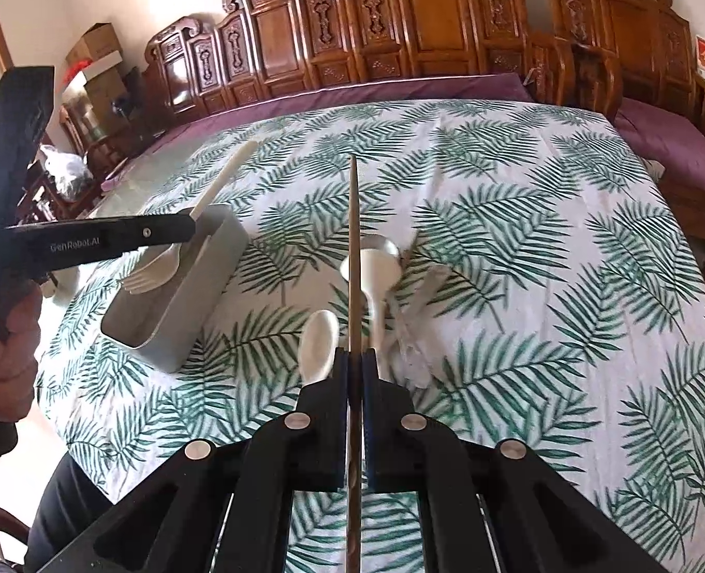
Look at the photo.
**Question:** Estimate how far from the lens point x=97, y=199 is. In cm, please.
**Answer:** That's 137.9 centimetres.

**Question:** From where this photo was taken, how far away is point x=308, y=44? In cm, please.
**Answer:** It's about 107.1 centimetres away.

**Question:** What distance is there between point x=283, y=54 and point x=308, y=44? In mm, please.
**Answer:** About 133 millimetres, straight-line.

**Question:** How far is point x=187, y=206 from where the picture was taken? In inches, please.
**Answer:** Approximately 20.3 inches.

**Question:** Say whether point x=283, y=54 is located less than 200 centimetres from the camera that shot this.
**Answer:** Yes.

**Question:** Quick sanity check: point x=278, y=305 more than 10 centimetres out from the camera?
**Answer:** Yes.

